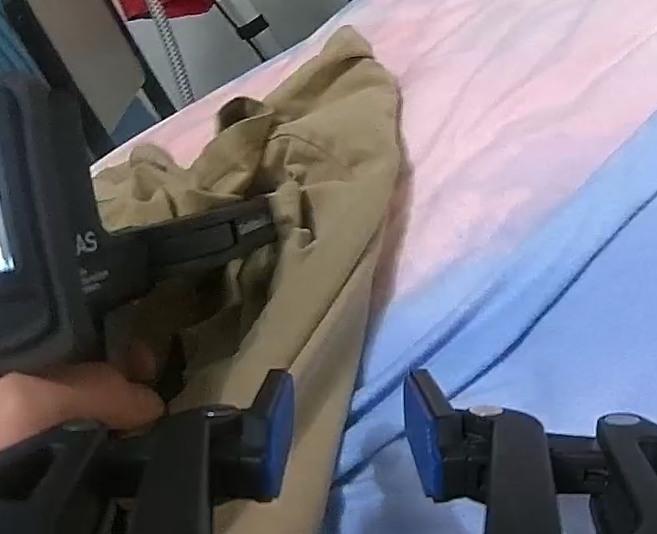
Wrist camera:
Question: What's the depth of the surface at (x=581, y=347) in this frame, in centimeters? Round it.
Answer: 19 cm

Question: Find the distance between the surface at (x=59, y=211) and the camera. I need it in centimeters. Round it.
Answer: 18 cm

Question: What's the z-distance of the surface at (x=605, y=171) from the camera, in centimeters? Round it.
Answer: 23 cm

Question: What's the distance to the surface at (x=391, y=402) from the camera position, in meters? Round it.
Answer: 0.22 m

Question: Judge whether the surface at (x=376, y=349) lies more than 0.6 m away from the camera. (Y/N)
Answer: N

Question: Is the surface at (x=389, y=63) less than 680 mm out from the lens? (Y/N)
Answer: Y

